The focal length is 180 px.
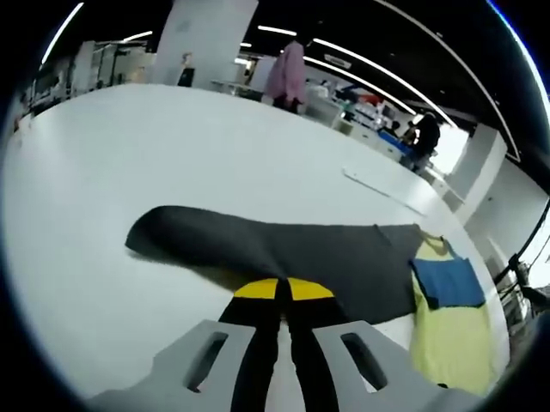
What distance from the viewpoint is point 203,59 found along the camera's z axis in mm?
1754

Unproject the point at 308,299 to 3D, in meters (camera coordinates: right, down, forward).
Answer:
(0.013, 0.051, 0.084)

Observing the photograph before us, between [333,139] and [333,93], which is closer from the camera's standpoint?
[333,139]

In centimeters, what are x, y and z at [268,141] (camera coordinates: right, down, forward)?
(-3.4, -14.6, 42.3)

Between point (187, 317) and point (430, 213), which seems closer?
point (187, 317)

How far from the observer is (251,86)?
1911 millimetres

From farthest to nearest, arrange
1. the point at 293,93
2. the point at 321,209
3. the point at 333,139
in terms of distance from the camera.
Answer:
the point at 293,93 → the point at 333,139 → the point at 321,209

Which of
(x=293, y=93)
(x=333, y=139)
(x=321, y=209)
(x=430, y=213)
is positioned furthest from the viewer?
(x=293, y=93)

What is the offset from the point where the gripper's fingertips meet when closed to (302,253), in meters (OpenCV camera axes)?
(0.021, -0.001, 0.044)

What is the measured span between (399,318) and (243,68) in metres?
2.65

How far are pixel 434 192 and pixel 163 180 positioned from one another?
44.00 inches

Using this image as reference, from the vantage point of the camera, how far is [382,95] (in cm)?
437.3

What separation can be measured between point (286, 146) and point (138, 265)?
39.1cm

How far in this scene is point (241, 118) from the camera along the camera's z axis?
0.52 m

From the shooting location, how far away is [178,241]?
0.13 meters

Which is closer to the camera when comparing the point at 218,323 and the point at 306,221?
the point at 218,323

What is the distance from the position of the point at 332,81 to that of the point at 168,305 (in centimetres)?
616.6

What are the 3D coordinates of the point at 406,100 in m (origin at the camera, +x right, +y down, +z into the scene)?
(3.918, -3.180, 4.086)

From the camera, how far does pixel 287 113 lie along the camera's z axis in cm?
82.8

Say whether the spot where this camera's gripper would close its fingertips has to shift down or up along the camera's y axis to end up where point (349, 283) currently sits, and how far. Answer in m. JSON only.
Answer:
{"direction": "down", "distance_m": 0.030}

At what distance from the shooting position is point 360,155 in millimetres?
612

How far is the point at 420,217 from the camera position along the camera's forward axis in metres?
0.37

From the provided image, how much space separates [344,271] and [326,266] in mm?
22

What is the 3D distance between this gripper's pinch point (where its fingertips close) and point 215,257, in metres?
0.05

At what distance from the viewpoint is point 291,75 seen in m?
1.34

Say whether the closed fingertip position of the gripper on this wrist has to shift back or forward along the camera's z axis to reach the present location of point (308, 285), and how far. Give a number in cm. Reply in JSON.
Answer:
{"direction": "back", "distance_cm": 2.6}

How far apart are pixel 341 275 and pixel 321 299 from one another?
3.52 inches
